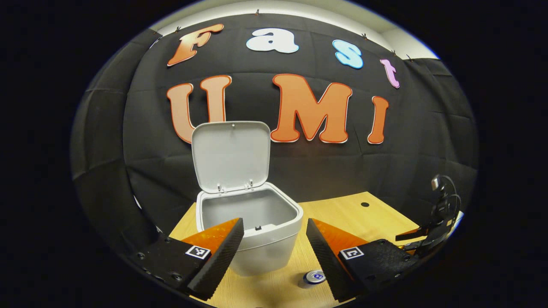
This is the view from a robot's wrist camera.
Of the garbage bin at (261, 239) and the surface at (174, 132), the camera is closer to the garbage bin at (261, 239).
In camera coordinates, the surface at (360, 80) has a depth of 486 millimetres.
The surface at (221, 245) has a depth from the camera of 83 millimetres.
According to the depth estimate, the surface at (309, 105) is 512 millimetres from the camera.
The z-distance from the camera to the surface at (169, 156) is 525 millimetres.
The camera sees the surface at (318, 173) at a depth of 664 millimetres.
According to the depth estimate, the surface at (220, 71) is 423 millimetres from the camera.
